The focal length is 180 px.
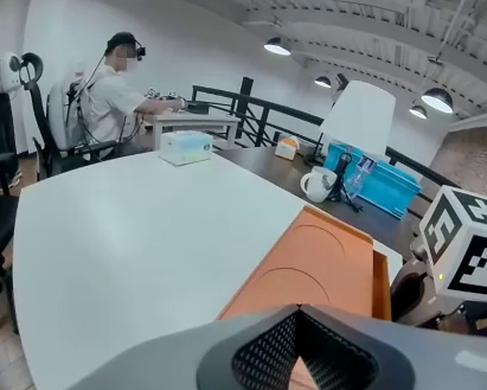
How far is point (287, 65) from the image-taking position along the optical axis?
4302 mm

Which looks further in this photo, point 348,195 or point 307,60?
point 307,60

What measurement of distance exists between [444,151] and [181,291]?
17.782ft

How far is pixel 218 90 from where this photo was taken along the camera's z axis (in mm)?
2302

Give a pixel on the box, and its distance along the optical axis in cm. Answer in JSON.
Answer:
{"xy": [317, 266], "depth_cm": 20.0}

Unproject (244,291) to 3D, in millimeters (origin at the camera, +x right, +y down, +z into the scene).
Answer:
(-2, 96, 164)

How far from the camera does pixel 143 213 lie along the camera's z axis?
1.132 ft

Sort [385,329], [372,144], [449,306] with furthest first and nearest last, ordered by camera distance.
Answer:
1. [372,144]
2. [449,306]
3. [385,329]

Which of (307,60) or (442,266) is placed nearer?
(442,266)

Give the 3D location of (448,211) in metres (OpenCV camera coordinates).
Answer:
(0.167, 0.007, 0.088)

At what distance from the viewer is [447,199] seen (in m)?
0.092

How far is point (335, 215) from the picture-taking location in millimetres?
468

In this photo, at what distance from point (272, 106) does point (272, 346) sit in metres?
1.960

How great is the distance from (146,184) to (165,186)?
0.161ft

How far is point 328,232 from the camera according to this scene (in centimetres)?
26.0

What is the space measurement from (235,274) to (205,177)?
0.321 m

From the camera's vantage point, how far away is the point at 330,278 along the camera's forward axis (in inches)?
7.28

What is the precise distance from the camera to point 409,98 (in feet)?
9.870
